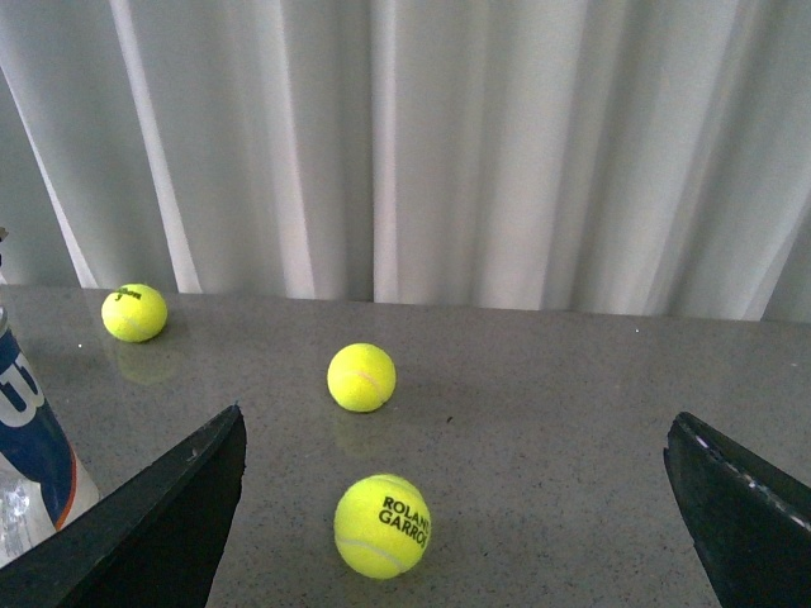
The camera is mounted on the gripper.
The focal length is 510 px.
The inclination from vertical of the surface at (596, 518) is 90 degrees.
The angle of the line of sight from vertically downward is 62 degrees.
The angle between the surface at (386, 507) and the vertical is 63 degrees.
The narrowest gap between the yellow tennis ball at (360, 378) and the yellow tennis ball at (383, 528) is 13.3 cm.
